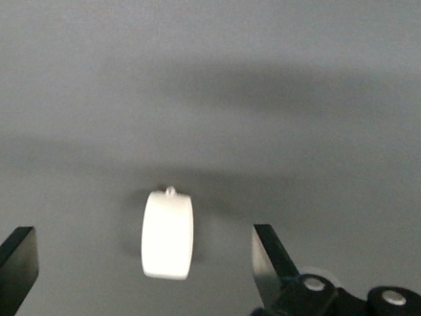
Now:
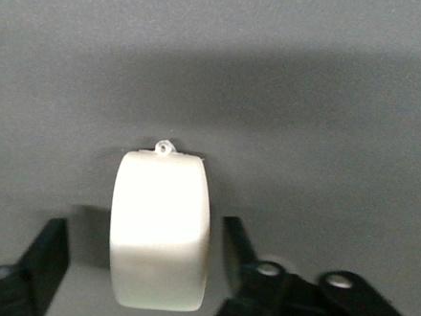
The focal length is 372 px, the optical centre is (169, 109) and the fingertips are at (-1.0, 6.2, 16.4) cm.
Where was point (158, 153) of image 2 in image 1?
[167, 196]
